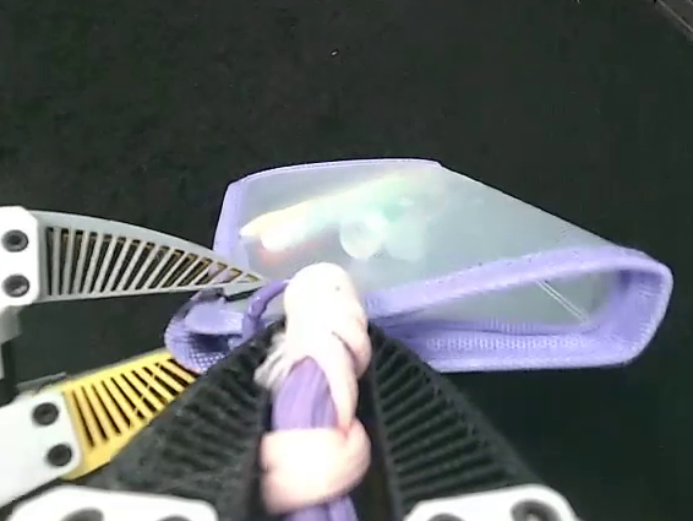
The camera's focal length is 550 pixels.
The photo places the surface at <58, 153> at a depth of 303 mm.
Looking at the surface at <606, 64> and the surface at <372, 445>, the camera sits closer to the surface at <372, 445>.
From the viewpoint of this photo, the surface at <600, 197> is 338 mm away.
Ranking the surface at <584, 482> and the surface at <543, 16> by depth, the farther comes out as the surface at <543, 16>.
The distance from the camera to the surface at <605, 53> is 359 mm.
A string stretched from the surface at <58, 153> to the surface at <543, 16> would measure 305 mm.
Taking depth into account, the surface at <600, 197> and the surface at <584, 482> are 168 mm apart.
